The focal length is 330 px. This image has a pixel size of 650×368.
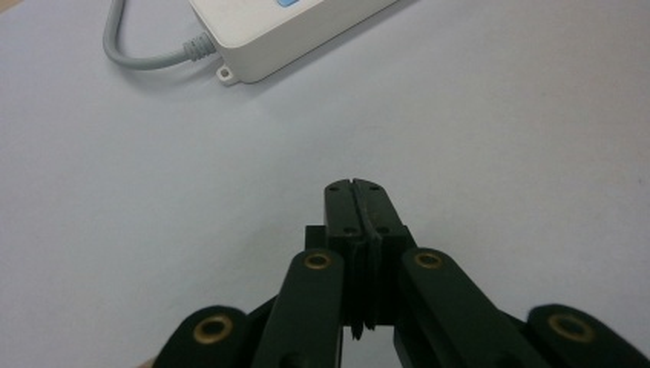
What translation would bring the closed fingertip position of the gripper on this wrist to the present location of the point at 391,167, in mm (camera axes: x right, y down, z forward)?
(23, -16, 51)

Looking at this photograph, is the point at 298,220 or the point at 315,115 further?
the point at 315,115

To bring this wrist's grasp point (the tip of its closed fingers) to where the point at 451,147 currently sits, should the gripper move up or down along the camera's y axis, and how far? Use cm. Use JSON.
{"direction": "up", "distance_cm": 2.5}

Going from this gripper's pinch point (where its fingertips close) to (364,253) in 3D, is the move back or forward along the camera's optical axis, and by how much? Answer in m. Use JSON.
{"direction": "back", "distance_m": 0.032}

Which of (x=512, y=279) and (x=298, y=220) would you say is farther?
(x=298, y=220)

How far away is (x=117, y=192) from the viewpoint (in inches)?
7.20

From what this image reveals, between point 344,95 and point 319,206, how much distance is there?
2.66 inches

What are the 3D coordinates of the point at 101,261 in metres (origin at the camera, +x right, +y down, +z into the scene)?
(-0.112, 0.039, 0.165)

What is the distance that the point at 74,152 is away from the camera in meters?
0.201

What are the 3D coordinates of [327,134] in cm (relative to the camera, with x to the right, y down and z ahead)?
(0.1, -2.7, 17.8)

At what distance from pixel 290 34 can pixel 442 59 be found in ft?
0.286

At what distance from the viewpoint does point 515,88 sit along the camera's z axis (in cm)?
17.3

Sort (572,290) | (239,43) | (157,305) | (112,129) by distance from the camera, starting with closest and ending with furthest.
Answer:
(572,290)
(157,305)
(239,43)
(112,129)

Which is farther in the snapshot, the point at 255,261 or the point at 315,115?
the point at 315,115

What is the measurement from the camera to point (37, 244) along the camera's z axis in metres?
0.176

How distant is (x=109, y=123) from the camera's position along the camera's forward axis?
0.208 meters

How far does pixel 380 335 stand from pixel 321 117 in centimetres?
11.3

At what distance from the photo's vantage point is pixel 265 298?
0.145 meters

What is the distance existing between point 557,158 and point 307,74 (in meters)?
0.138

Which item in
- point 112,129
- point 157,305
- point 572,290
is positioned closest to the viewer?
point 572,290

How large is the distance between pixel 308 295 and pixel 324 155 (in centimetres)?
11.6

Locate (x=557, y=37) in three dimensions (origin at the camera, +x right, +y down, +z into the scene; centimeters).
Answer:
(12.9, -8.1, 18.3)

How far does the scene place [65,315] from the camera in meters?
0.155

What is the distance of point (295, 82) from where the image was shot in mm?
198

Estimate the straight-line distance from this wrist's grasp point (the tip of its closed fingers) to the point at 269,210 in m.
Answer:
0.063

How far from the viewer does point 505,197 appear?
0.489ft

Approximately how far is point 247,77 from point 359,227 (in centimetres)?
14.4
